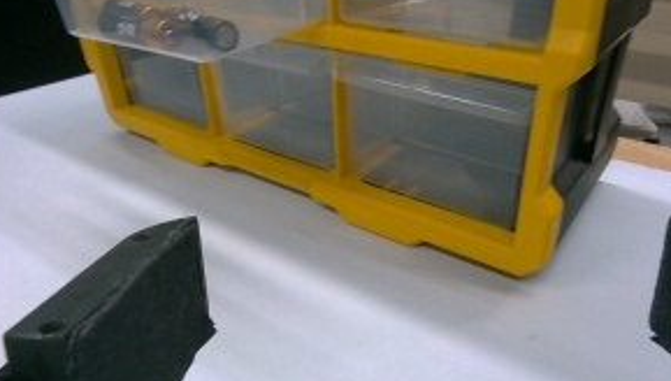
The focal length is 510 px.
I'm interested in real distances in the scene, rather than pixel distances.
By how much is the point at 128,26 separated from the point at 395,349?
19.9 cm

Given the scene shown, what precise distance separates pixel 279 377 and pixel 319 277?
6.7 centimetres

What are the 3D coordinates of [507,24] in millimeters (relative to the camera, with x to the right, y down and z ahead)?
(76, -73, 218)

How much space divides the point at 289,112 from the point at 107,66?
193mm

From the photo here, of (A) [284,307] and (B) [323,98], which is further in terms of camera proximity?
(B) [323,98]

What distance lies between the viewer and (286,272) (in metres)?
0.282

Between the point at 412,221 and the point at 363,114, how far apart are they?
6.8 cm

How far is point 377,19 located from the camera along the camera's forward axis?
0.260 metres

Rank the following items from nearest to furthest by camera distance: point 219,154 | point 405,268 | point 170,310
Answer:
1. point 170,310
2. point 405,268
3. point 219,154

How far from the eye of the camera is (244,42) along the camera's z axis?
0.243 meters

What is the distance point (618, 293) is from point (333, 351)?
14.8cm

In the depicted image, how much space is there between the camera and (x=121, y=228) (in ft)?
1.099

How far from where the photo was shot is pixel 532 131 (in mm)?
222

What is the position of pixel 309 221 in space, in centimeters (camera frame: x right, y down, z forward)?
(-1.5, 2.0, 32.5)

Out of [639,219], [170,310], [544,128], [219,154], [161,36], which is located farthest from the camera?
[219,154]

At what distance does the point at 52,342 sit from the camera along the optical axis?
0.063m

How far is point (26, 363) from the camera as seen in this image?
64 millimetres

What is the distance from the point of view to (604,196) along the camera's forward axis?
32.6cm

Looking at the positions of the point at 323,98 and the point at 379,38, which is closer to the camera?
the point at 379,38

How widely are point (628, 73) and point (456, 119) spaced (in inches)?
52.01

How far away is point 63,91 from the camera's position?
1.926 ft

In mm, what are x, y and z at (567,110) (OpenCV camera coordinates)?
(109, -37, 227)
